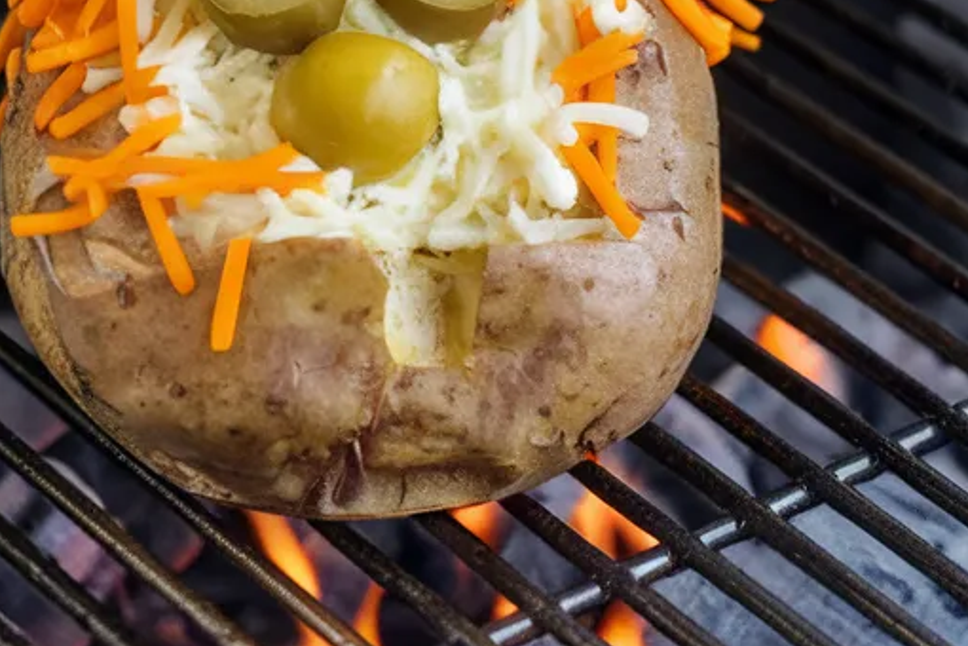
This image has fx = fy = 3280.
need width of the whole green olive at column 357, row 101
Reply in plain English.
In reality, the whole green olive at column 357, row 101 is 2.2 centimetres wide.
